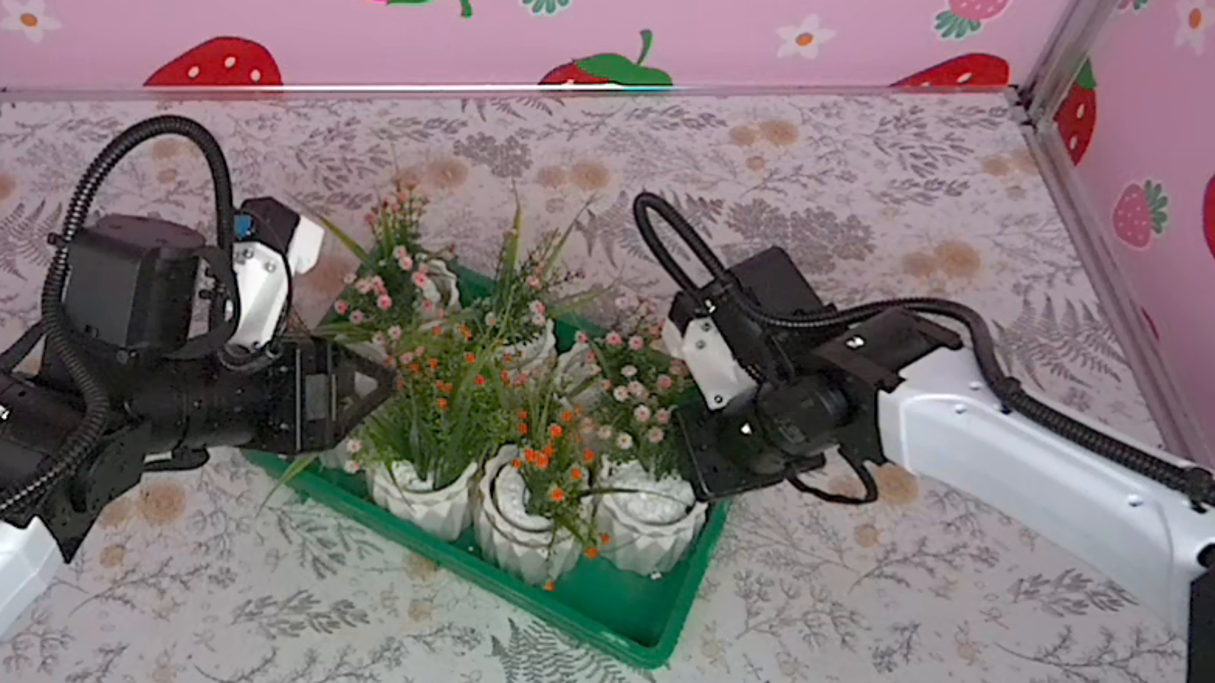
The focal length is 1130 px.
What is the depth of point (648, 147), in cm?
119.5
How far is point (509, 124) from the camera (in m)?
1.219
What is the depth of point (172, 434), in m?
0.601
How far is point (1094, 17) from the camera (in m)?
1.163
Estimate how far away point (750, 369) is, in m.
0.721
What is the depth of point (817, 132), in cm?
121.0
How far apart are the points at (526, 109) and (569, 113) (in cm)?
4.8
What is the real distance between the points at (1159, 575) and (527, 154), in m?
0.778
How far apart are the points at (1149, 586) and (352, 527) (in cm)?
59.2
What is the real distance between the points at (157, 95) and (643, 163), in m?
0.538
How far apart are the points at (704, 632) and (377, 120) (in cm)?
61.0
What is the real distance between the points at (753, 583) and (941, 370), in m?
0.364
